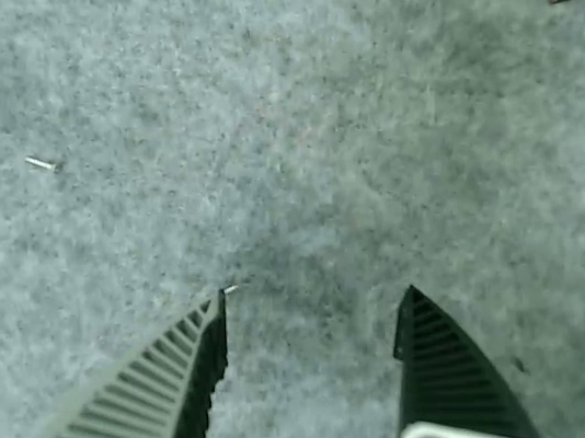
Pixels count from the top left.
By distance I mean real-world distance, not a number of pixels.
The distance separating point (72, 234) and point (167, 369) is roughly 5 cm.
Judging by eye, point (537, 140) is 13 cm from the camera.
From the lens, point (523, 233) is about 13 cm away.
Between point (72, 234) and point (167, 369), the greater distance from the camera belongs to point (72, 234).
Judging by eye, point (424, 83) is 12 cm from the camera.
